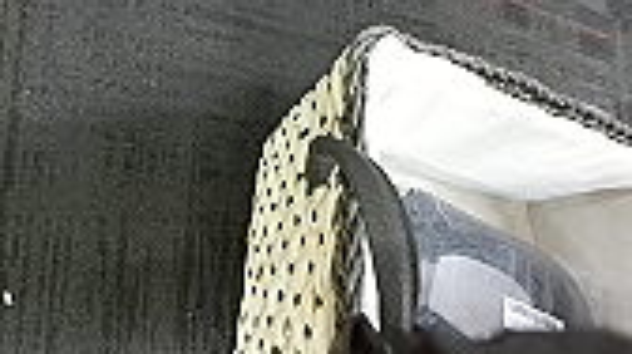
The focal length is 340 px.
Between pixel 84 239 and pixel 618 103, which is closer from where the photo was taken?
pixel 84 239

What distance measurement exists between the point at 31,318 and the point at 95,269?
0.206 feet

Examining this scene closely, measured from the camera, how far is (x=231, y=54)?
39.8cm

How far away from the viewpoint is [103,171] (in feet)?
1.100

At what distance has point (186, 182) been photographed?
36.7 centimetres

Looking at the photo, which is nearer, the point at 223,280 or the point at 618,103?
the point at 223,280

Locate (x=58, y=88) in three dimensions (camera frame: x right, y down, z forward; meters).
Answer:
(-0.246, -0.095, 0.324)

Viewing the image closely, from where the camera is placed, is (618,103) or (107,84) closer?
(107,84)

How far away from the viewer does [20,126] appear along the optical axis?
310mm

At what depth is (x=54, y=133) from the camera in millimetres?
320

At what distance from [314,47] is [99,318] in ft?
1.298

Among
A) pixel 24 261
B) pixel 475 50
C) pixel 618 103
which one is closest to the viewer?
pixel 24 261

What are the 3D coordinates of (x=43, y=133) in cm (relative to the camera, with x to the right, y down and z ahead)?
(-25.4, -5.0, 31.7)

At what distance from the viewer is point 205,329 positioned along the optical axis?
14.38 inches

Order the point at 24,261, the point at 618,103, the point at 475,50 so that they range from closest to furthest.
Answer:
the point at 24,261, the point at 475,50, the point at 618,103

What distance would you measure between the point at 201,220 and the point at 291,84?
0.201 meters

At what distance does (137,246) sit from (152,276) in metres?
0.035

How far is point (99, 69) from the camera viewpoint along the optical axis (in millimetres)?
340

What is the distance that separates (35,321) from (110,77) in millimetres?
243

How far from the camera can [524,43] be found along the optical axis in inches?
25.10

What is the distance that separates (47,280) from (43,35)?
23.3 centimetres

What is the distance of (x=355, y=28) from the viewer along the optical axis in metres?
0.475

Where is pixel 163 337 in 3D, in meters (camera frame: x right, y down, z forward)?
(-0.154, 0.156, 0.348)
